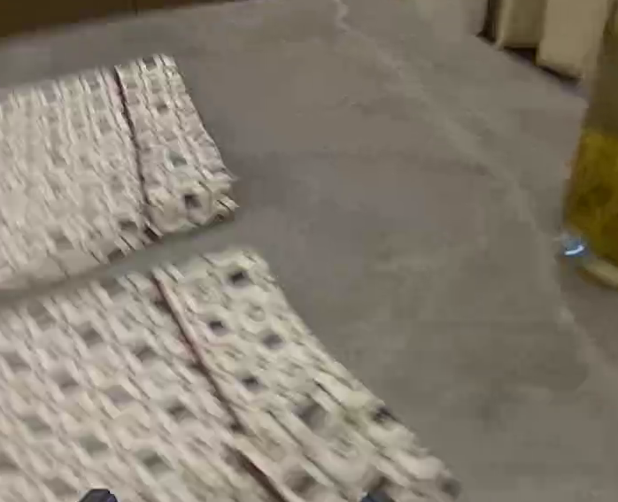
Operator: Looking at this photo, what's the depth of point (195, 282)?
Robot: 10.3 in.
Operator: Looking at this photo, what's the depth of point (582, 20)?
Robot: 66.1 in.
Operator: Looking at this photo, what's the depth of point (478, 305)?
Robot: 10.5 in.
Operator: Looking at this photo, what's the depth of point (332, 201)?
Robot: 12.4 in.
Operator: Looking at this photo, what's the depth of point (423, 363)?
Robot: 9.4 in.
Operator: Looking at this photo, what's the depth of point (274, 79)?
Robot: 16.9 in.
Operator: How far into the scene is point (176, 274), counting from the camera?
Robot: 10.4 in.
